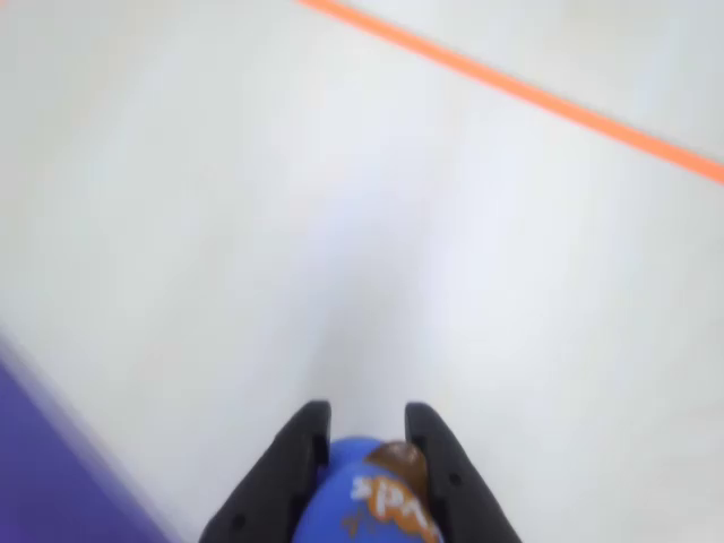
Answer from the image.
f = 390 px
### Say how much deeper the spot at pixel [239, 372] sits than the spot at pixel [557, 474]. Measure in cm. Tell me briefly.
My estimate is 3.3 cm.

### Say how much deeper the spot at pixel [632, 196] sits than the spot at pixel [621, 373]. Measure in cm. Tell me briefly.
My estimate is 2.8 cm.

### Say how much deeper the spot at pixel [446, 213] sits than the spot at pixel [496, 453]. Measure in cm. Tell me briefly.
My estimate is 4.1 cm.

